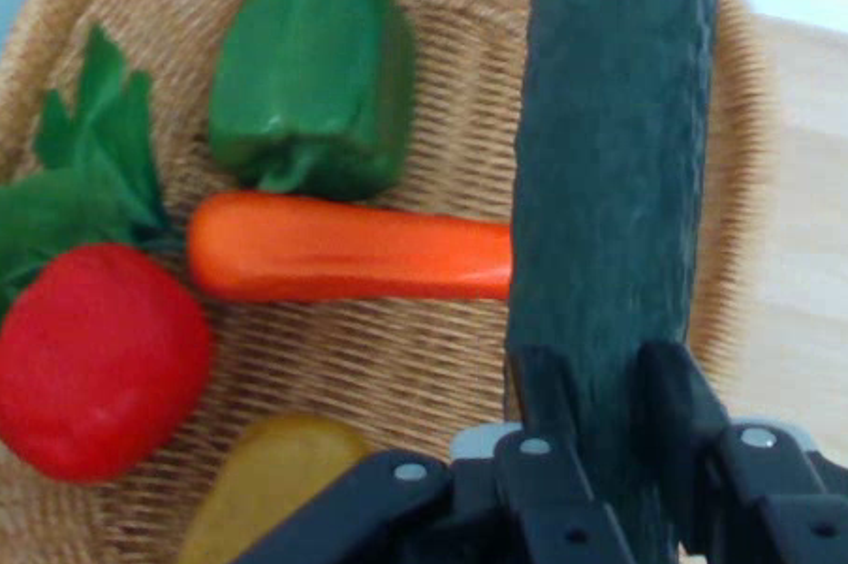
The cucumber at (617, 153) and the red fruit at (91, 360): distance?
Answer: 23.7 cm
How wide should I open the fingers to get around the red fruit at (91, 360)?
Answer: 6.8 cm
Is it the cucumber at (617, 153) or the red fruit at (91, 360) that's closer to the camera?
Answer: the cucumber
